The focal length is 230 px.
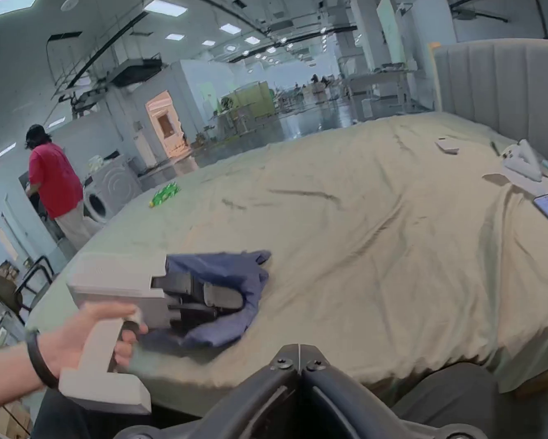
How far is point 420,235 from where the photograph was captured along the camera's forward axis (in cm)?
31.0

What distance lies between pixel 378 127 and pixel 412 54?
333.4 cm

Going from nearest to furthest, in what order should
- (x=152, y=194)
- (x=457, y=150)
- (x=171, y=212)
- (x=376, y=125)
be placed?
(x=457, y=150) → (x=171, y=212) → (x=376, y=125) → (x=152, y=194)

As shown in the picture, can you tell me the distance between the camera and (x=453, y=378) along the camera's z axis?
5.39 inches

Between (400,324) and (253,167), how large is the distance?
0.803 m

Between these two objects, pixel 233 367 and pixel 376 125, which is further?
pixel 376 125

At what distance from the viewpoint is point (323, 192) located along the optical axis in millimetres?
526

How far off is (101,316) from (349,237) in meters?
0.366

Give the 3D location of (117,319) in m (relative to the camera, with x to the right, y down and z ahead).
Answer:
(-0.179, 0.105, 0.210)

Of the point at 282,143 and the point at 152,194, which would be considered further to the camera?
the point at 152,194

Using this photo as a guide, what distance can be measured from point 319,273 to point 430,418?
23.4 centimetres

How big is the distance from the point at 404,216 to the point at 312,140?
73.2cm

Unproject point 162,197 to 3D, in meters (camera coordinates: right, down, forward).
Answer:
(-0.525, -0.113, 1.031)

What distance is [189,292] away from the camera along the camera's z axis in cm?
25.0

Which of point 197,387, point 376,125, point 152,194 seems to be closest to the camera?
point 197,387

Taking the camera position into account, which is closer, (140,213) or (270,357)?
(270,357)

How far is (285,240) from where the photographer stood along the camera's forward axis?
1.379ft

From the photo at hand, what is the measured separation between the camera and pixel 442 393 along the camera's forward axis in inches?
5.15

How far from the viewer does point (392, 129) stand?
2.693 feet

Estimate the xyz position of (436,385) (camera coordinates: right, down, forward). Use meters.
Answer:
(0.148, 0.151, 0.141)

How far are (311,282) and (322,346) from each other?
101 mm

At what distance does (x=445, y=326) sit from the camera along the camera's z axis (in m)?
0.183

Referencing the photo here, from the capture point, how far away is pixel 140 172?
288.73 inches
